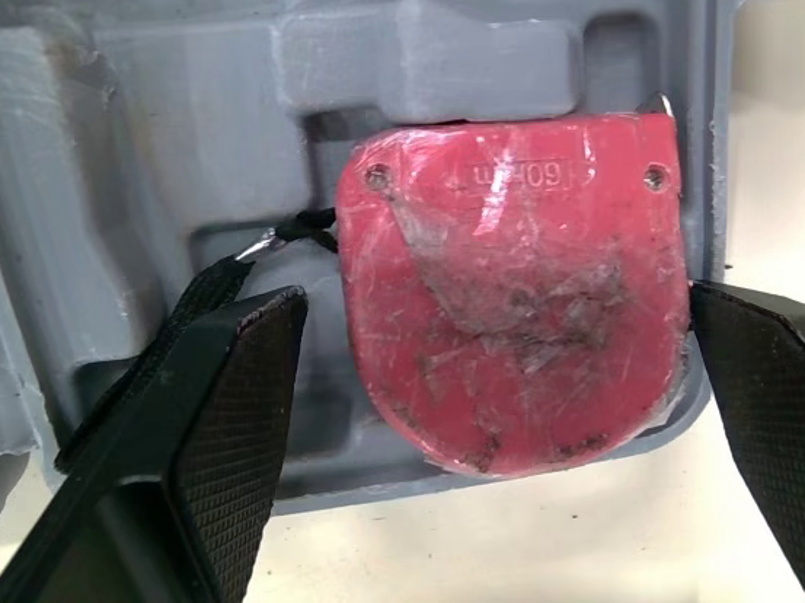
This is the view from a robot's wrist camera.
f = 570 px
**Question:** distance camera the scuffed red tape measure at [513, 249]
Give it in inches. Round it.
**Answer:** 4 inches

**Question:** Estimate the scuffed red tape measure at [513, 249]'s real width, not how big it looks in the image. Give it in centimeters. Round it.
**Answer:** 6 centimeters

